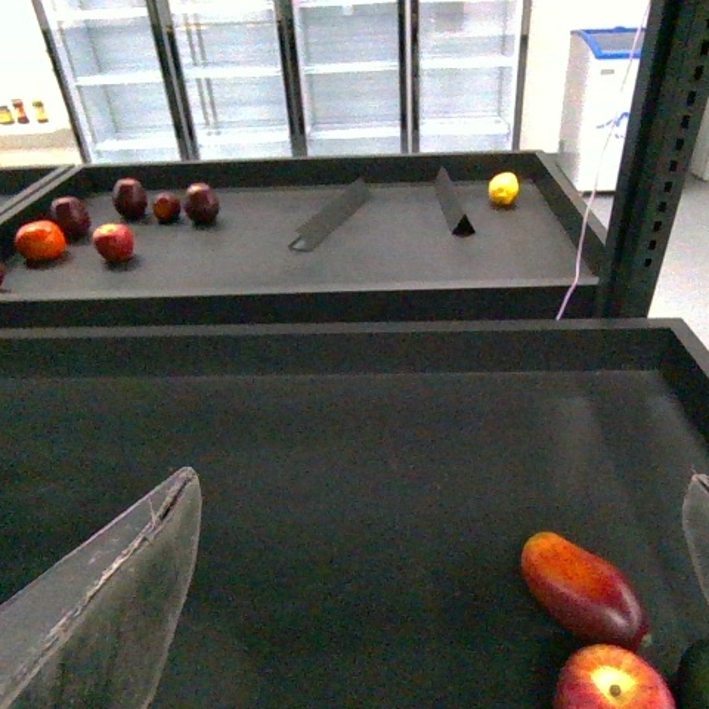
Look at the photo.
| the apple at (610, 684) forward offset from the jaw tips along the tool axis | 16 cm |
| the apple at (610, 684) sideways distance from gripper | right 14 cm |
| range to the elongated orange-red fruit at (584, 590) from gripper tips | 43 cm |
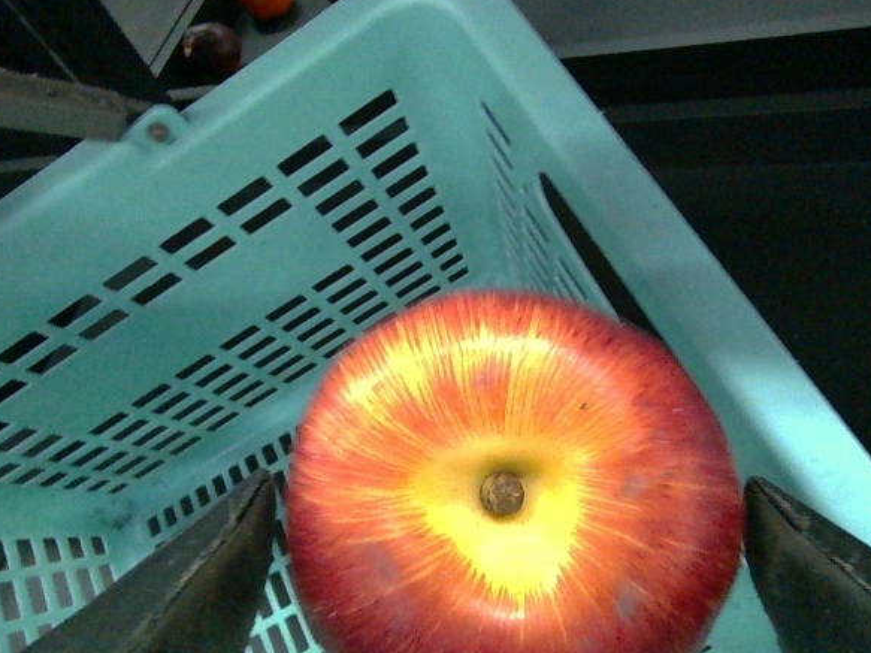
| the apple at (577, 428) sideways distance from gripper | right 1 cm |
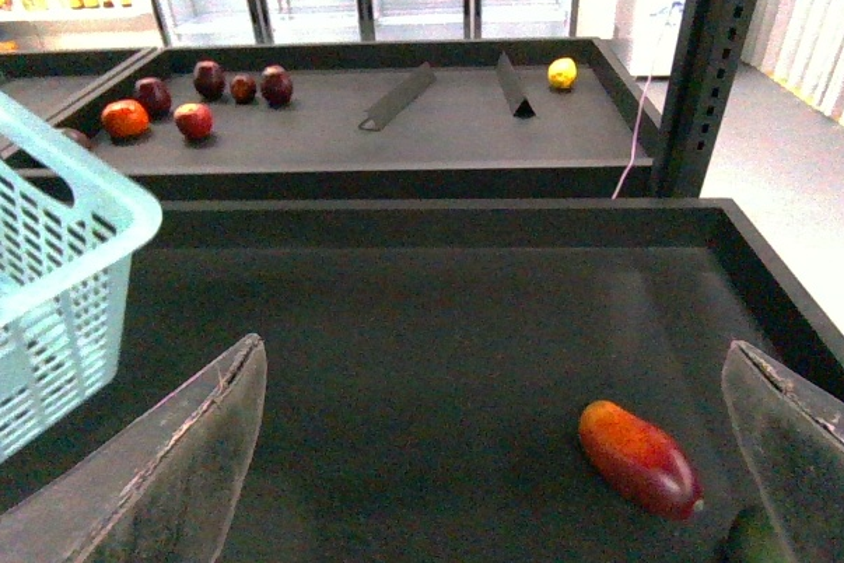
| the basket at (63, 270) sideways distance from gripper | left 25 cm |
